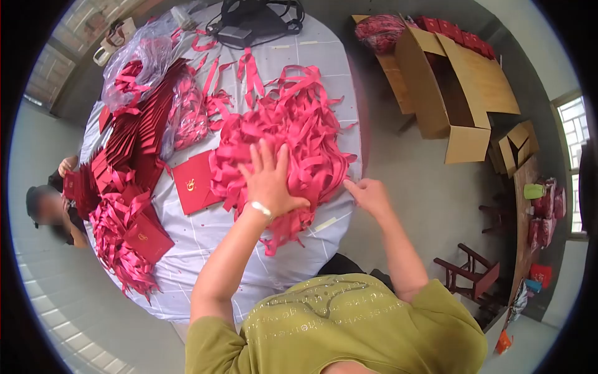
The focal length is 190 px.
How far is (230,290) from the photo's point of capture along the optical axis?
0.29 m

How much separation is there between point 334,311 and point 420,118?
3.224 feet

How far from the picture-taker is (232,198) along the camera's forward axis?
393 mm

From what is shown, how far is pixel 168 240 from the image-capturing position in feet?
1.47

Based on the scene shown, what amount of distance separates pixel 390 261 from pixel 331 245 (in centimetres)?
15.2

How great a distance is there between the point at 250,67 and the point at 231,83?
0.08 metres

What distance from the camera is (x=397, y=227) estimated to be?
360mm

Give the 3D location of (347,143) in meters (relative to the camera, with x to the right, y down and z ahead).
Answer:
(0.113, -0.118, 0.474)

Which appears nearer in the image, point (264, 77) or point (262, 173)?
point (262, 173)

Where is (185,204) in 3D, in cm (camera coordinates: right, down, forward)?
(-32.4, 4.2, 45.1)

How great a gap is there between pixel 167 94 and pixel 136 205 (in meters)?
0.33

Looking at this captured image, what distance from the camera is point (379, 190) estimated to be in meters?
0.40

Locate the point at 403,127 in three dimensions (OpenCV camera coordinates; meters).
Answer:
(0.788, -0.487, 1.304)

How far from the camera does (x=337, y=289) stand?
0.27 metres

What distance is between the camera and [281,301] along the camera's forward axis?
259mm

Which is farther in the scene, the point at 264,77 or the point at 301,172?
the point at 264,77

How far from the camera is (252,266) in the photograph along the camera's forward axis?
449 mm

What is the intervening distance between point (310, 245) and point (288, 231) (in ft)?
0.27

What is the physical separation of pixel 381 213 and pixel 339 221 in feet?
0.38

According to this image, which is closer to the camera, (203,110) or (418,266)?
(418,266)

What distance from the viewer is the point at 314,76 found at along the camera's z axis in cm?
46.0
